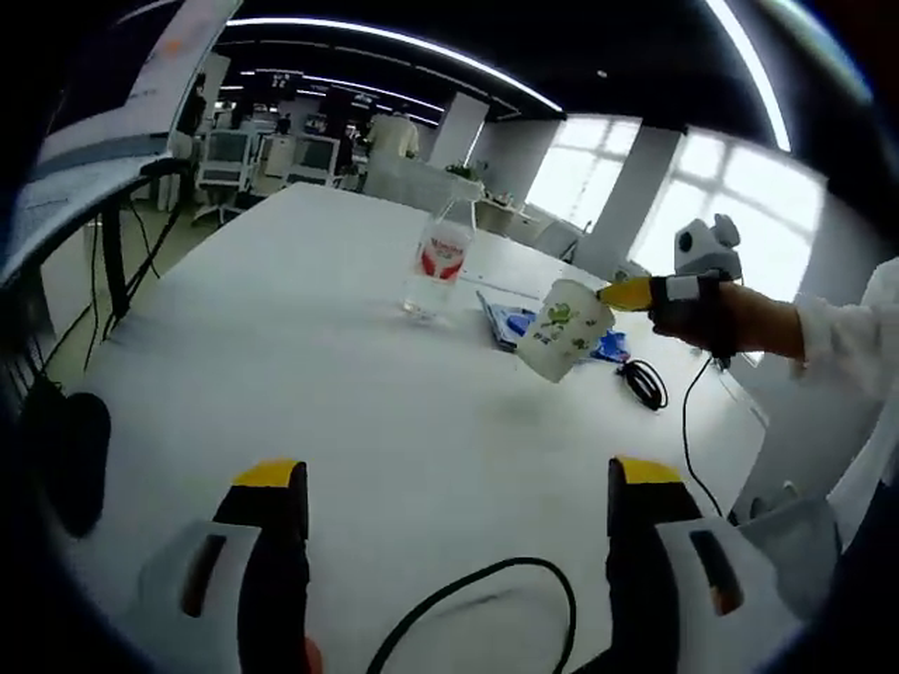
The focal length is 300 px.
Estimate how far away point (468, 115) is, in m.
4.824
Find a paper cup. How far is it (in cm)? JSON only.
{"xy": [566, 330], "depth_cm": 26.2}
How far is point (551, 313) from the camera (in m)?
0.269
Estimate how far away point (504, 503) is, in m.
0.192
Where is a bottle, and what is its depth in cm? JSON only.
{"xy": [444, 242], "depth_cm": 30.1}
